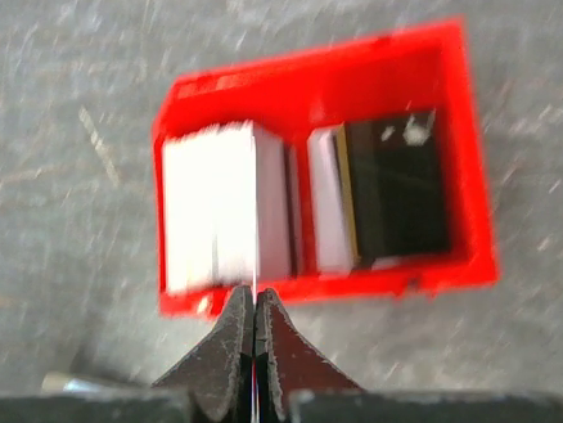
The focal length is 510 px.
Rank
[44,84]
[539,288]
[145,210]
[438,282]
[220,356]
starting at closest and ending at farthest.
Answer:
[220,356] → [438,282] → [539,288] → [145,210] → [44,84]

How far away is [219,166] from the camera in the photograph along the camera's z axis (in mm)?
272

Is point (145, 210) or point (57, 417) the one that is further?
point (145, 210)

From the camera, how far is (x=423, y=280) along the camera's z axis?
0.699 ft

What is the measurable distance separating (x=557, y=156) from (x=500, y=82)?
0.053 metres

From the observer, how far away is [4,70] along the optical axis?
15.52 inches

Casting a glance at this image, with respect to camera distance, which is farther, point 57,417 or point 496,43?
point 496,43

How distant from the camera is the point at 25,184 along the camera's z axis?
14.57 inches

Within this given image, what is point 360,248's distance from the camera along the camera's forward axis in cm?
29.6

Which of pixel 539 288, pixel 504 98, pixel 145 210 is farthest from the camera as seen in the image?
pixel 145 210

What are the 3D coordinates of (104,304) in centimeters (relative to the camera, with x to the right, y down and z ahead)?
(-12.1, 6.3, 33.6)

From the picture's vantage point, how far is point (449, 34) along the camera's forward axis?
0.230 meters

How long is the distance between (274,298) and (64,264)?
262 mm

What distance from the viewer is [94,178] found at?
0.356 m

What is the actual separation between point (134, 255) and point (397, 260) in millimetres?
173

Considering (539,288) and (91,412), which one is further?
(539,288)

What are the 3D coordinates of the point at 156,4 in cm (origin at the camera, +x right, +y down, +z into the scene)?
(-9.1, -15.0, 37.0)

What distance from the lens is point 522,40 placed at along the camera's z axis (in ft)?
0.991

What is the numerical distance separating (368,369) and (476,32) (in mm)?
209

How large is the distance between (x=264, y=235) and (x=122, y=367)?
0.144 meters

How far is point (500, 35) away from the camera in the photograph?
1.002 feet

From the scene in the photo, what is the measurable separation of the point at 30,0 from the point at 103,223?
0.199 metres

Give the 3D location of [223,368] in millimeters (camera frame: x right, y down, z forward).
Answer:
(-10, 28, 87)
